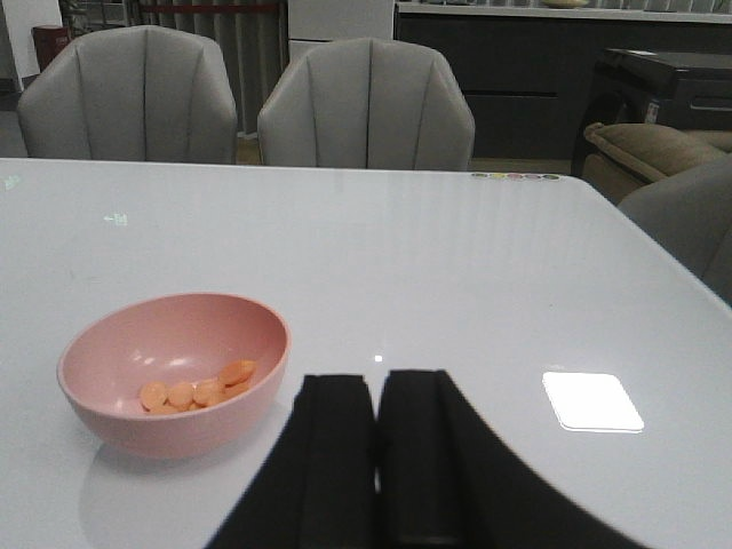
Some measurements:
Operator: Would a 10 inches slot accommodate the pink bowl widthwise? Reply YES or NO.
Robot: YES
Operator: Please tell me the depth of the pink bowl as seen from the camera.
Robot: 15.8 inches
